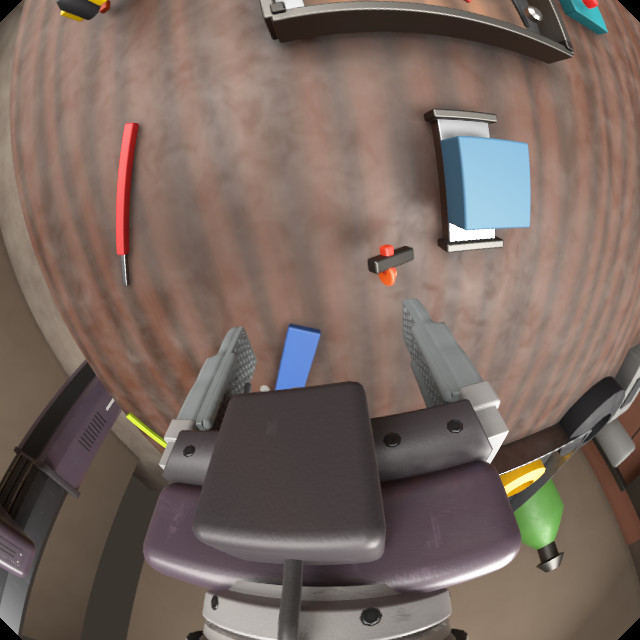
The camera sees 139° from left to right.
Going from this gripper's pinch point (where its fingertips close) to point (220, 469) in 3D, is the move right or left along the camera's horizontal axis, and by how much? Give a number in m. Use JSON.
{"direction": "left", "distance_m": 0.021}

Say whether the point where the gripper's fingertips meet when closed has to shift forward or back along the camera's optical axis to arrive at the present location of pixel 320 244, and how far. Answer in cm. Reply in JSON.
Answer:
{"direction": "forward", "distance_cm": 5.7}

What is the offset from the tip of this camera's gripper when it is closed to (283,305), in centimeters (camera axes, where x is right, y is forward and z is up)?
(-3.7, 8.7, 2.1)

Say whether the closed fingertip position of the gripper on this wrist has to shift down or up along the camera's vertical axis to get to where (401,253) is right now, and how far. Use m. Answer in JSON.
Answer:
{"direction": "up", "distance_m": 0.053}

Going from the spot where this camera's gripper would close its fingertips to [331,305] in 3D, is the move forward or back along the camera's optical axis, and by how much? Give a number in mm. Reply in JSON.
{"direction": "forward", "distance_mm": 86}

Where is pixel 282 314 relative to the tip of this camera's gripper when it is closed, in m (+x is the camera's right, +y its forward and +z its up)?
(-0.039, 0.092, 0.013)

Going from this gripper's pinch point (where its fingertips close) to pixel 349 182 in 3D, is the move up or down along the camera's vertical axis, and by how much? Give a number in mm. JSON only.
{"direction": "up", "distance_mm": 116}

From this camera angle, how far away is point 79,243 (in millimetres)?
204

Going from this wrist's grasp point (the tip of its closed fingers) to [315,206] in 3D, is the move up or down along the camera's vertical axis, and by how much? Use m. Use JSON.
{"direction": "up", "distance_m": 0.099}

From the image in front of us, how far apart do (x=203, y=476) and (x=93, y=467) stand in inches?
101.29

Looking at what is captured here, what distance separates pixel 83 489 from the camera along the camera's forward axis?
1176mm

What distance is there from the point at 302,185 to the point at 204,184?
0.084 m

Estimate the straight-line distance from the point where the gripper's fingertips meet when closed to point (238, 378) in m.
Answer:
0.057

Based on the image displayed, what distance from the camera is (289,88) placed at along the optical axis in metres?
0.147

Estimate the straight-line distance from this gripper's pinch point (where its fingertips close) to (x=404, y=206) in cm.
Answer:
12.7

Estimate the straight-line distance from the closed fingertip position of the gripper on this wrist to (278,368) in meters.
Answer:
0.143

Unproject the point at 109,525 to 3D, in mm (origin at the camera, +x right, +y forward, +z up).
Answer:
(-1824, 1244, -1781)

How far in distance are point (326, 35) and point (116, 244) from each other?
0.263 meters

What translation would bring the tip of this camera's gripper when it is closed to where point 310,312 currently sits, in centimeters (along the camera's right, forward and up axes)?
(-1.2, 9.0, 1.5)

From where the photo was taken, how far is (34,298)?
1.046m
